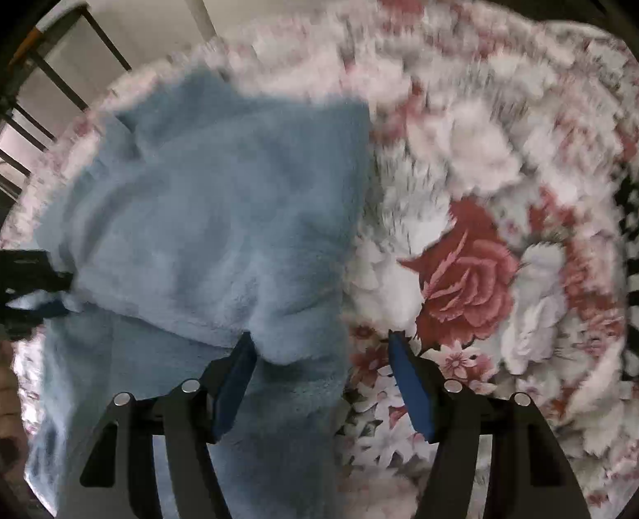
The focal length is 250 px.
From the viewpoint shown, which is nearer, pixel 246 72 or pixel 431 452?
pixel 431 452

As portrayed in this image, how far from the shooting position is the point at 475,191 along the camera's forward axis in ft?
0.427

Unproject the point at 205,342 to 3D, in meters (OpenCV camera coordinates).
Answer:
(-0.062, 0.044, 0.122)

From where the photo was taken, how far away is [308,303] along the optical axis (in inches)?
4.17

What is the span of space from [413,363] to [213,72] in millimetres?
256

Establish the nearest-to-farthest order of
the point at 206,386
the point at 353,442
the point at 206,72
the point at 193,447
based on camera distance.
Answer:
the point at 193,447 < the point at 206,386 < the point at 353,442 < the point at 206,72

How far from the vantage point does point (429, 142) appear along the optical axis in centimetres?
13.6

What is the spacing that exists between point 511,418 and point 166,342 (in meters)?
0.171

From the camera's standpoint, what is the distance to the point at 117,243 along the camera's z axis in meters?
0.139

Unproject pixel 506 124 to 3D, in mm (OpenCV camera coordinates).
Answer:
(137, -103, 131)

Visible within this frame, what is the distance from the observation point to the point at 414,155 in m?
0.137

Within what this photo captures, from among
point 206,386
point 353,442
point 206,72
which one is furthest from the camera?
point 206,72

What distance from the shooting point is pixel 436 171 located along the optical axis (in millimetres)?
134

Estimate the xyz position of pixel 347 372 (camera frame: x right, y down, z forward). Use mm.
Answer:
(12, 51, 106)

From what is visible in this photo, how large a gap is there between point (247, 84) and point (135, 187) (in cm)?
13.0

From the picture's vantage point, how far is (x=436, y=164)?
0.441 ft

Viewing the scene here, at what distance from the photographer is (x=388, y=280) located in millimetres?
124

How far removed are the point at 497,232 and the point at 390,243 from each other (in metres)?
0.063

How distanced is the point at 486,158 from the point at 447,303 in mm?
102

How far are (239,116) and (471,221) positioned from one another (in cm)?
17.0

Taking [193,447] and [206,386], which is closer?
[193,447]

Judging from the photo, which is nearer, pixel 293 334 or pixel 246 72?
pixel 293 334

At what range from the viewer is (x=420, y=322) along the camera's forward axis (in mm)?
112
